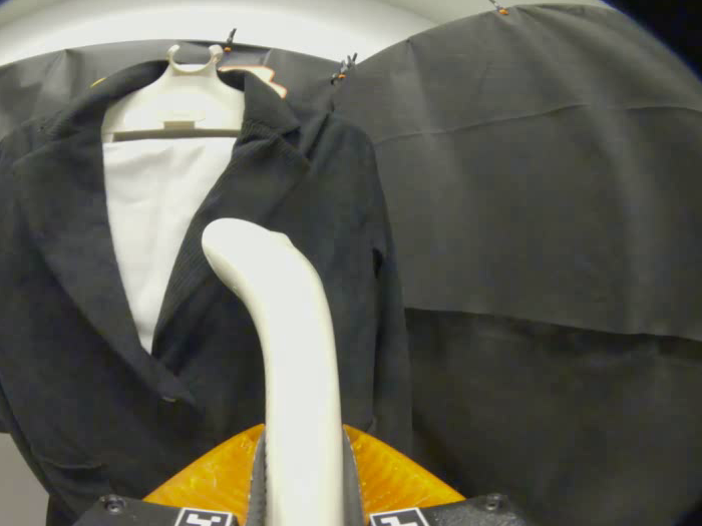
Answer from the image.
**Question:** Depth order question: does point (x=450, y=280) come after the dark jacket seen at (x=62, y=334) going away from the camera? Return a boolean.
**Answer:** True

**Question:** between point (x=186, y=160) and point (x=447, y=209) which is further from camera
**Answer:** Point (x=447, y=209) is the more distant one.

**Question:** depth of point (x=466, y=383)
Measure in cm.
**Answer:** Roughly 53.1cm.

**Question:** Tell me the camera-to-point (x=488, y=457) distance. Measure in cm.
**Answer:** Its depth is about 47.4cm.

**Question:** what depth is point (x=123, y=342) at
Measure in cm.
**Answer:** 16.3cm.

